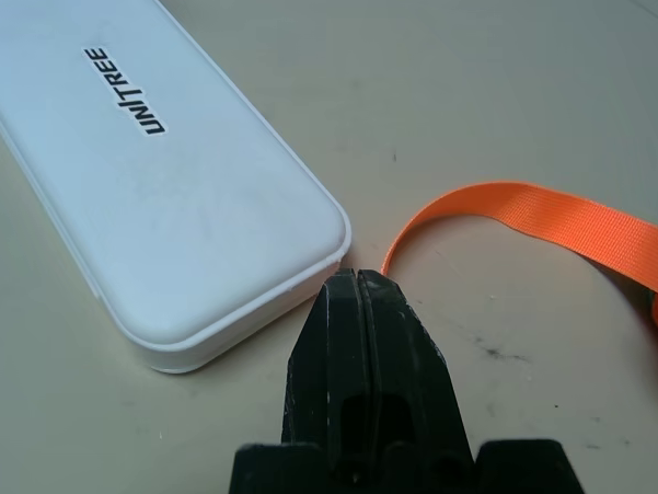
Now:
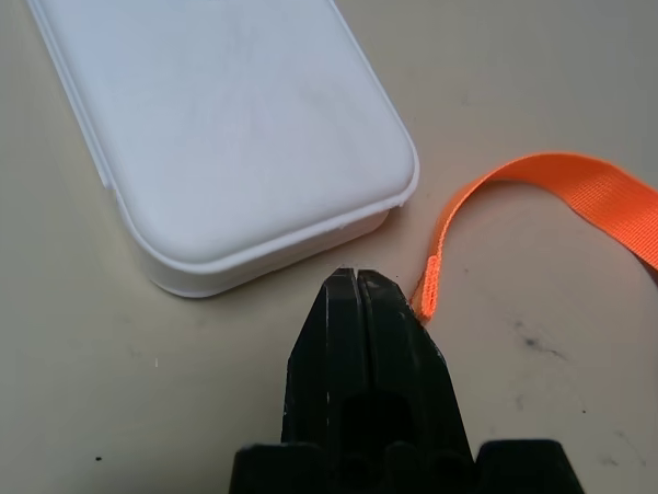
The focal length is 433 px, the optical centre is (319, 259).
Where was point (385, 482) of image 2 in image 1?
on the gripper
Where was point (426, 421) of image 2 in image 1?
on the gripper
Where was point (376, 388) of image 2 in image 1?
on the gripper
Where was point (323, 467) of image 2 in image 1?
on the gripper
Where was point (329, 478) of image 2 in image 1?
on the gripper
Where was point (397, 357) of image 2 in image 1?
on the gripper
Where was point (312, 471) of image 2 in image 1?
on the gripper
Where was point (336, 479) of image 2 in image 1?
on the gripper
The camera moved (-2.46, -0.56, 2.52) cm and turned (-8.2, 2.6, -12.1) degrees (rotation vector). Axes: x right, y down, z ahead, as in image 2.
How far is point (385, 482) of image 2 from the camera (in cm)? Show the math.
Same point in image 1: it moves with the camera, so can't triangulate
Estimated depth ≈ 6.0 cm
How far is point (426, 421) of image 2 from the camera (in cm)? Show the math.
Same point in image 1: it moves with the camera, so can't triangulate
Estimated depth ≈ 7.4 cm
